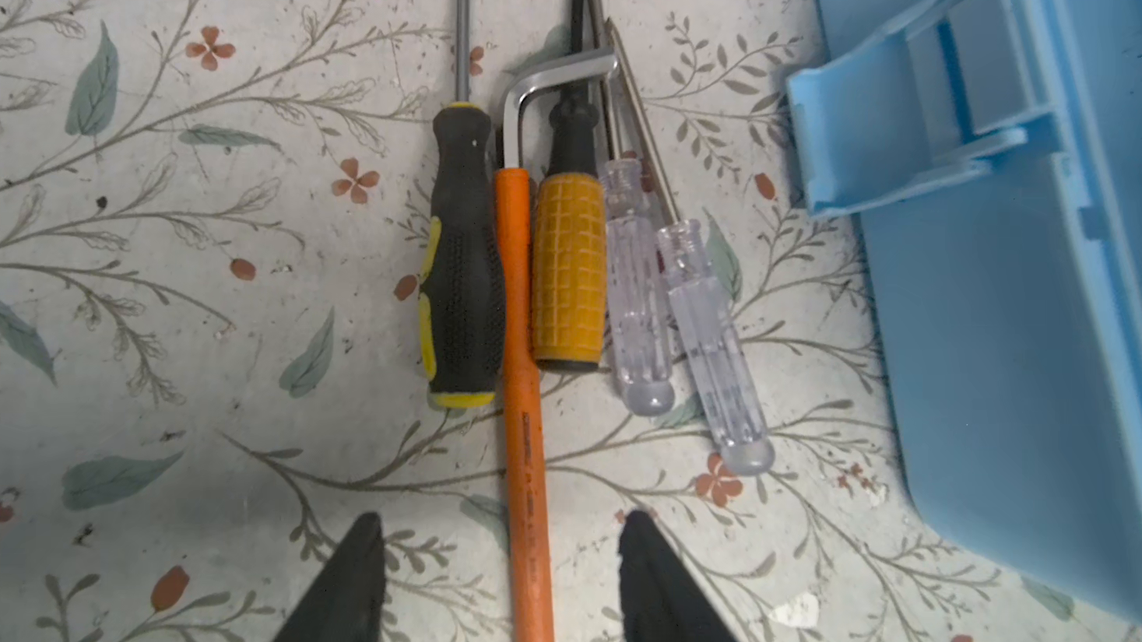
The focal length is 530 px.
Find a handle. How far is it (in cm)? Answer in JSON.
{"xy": [465, 274], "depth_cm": 14.5}
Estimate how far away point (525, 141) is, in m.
0.18
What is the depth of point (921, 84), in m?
0.15
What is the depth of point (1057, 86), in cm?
11.8
